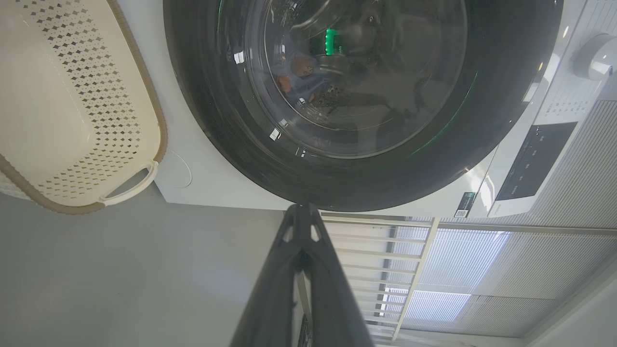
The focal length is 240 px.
<question>What's the depth to the spot at <94, 99>? Give it in cm. Roughly is fine. Use a full sentence.</question>
<answer>From the viewpoint of this photo, the spot at <94, 99> is 38 centimetres away.</answer>
<question>From the camera, how far is the spot at <115, 20>? Give it in cm. Roughly is fine. Use a full sentence.</question>
<answer>The camera is separated from the spot at <115, 20> by 31 centimetres.</answer>
<question>How far does the spot at <534, 181> lie from the point of view of this shot? Give it in cm. Roughly is fine. Use a full sentence.</question>
<answer>The camera's distance to the spot at <534, 181> comes out to 39 centimetres.</answer>
<question>What's the camera depth reading for the spot at <262, 20>? Give it in cm. Roughly is fine. Use a full sentence.</question>
<answer>From where the picture was taken, the spot at <262, 20> is about 31 centimetres away.</answer>
<question>Tell me the distance between the camera and the spot at <380, 303>. Give it in cm. Roughly is fine. Use a full sentence.</question>
<answer>By my estimate, the spot at <380, 303> is 188 centimetres from the camera.</answer>
